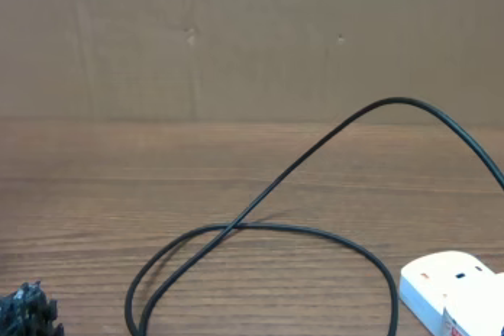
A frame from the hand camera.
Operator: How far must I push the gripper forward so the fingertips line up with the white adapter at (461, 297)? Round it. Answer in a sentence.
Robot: For the fingertips to be even with the white adapter at (461, 297), the arm must advance 0.14 m.
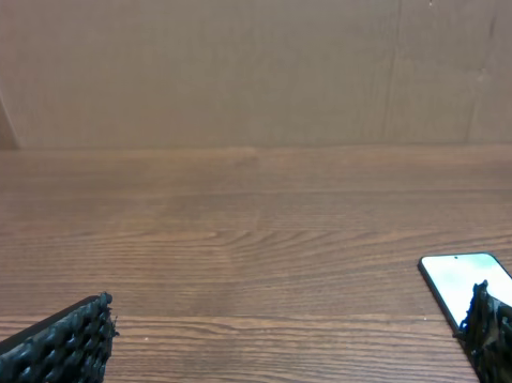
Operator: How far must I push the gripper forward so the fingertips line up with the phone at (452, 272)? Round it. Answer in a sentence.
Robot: For the fingertips to be even with the phone at (452, 272), the arm must advance 0.19 m.
